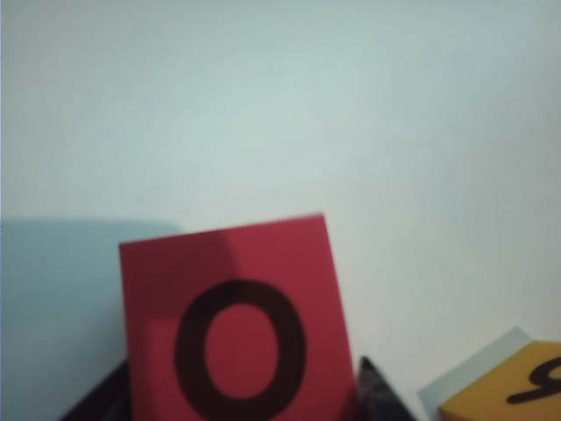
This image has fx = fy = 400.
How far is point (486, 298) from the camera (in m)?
0.159
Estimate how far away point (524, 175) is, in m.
0.177
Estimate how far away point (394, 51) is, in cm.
18.0
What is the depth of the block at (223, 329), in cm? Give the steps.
True span ≈ 4.7 cm
Opposite edges: (127, 340), (342, 316)
Span in the image = √((342 - 127)² + (340 - 316)²) = 216 px
Distance = focal length · true span / span in the image = 400 · 4.7 / 216 = 8.7 cm
